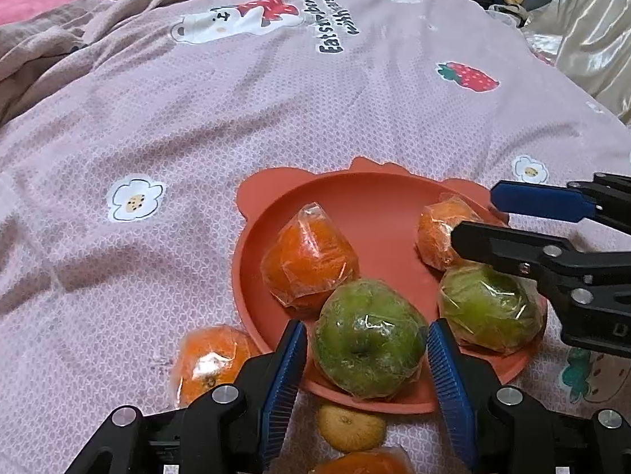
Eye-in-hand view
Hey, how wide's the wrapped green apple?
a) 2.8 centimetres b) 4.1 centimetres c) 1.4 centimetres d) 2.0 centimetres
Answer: b
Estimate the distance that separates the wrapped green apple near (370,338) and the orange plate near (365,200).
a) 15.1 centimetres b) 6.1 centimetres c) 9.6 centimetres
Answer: c
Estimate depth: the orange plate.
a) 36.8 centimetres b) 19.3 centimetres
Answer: b
